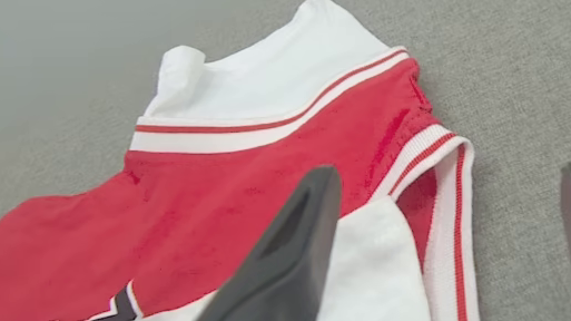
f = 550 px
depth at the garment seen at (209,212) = 259 millimeters
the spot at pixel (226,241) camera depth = 245 millimeters
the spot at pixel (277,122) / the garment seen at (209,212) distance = 51 millimeters
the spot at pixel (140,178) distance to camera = 313 millimeters
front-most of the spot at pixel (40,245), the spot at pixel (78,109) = the spot at pixel (40,245)
